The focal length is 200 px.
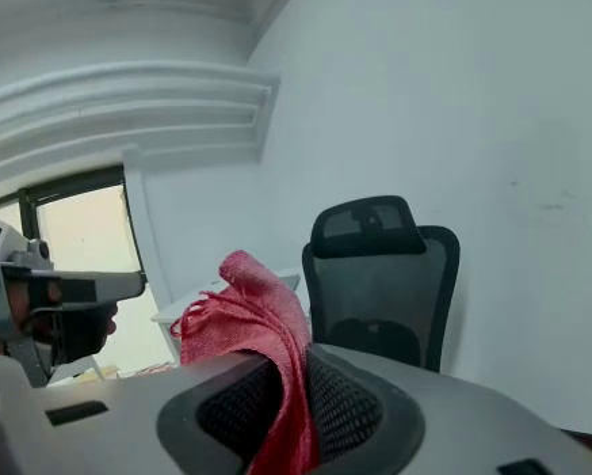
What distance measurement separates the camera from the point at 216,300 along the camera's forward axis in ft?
0.40

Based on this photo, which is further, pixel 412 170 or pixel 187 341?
pixel 412 170

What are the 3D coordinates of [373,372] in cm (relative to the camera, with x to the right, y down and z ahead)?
(3.0, 5.3, 6.8)

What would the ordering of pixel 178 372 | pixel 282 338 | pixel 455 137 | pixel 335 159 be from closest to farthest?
pixel 178 372
pixel 282 338
pixel 455 137
pixel 335 159

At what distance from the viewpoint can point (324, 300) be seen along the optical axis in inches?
28.70

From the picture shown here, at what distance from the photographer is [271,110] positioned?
1.37 metres

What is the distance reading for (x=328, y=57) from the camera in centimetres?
88.0

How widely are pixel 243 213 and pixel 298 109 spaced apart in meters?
0.87

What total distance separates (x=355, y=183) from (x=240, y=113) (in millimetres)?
1218

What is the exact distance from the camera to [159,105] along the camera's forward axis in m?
1.09

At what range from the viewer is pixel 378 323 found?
23.81 inches

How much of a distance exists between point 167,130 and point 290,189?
1.02 m

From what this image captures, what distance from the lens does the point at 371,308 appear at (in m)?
0.62

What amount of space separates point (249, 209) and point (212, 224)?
0.33 metres

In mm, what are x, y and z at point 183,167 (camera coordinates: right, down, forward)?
(-826, -516, 1369)

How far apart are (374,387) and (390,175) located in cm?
90.3

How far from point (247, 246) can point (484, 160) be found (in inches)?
60.36

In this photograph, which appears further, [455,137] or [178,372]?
[455,137]

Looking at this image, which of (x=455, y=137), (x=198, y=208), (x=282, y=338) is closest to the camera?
(x=282, y=338)

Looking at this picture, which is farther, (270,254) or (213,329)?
(270,254)

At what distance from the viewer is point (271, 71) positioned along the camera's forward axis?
125.3cm

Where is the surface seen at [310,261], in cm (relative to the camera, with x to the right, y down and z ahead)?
(5.7, 9.2, 78.4)

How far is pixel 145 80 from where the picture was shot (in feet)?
2.83
